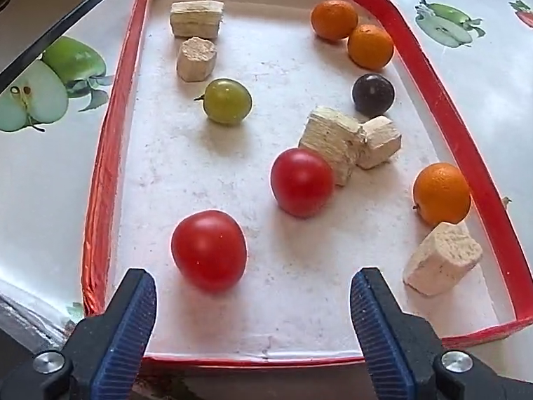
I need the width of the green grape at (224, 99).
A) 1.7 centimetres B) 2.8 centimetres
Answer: B
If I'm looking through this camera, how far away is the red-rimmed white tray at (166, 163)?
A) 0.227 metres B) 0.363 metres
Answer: A
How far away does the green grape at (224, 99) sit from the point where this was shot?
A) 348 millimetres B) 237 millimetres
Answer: B
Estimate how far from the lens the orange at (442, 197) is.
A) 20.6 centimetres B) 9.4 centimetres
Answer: A
